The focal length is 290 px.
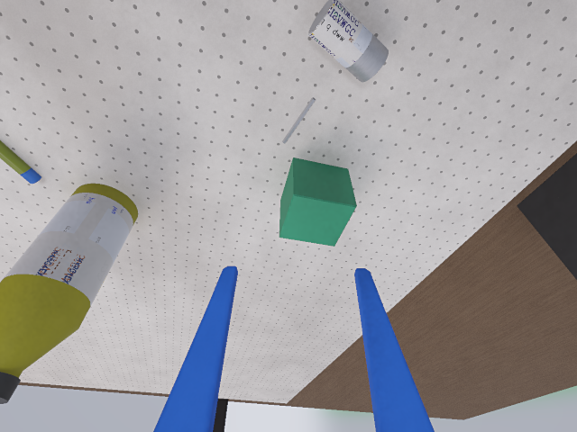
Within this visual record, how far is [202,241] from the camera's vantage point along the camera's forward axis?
1.194 feet

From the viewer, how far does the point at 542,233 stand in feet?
4.24

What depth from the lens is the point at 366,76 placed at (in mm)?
201

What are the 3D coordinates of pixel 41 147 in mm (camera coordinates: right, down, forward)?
(-229, -64, 270)

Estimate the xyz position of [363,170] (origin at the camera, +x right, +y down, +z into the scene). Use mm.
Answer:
(74, -45, 287)

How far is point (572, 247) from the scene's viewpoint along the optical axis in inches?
45.99

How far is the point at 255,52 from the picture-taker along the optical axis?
0.21 metres

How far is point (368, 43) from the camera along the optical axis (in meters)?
0.19

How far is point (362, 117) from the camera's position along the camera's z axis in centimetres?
24.8

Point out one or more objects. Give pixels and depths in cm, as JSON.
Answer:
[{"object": "bottle", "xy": [59, 277], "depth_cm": 22.9}, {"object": "block", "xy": [315, 202], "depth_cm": 24.2}, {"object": "battery", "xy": [348, 40], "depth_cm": 18.5}]

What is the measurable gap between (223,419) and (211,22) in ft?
7.15

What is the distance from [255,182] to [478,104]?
0.21 metres

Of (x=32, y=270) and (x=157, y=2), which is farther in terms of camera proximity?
(x=32, y=270)

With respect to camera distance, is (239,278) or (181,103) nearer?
(181,103)

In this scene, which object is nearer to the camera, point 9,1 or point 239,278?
point 9,1

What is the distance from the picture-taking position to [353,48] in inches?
7.38

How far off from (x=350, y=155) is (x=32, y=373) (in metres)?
0.94

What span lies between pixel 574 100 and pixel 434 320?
2456mm
